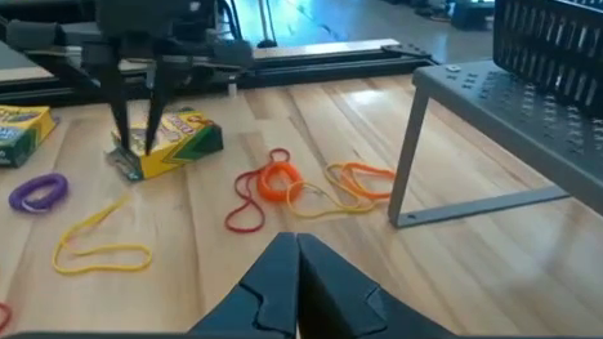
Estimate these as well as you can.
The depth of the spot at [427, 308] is 29.5cm.
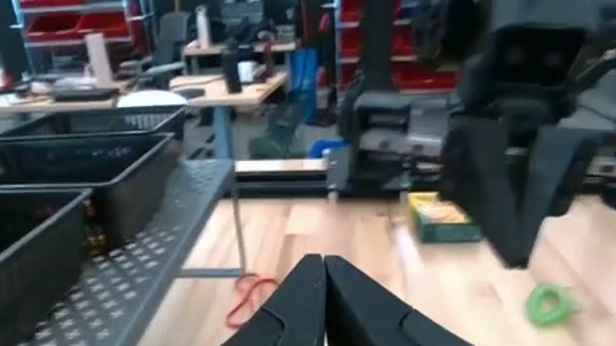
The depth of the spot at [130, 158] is 35.4cm.
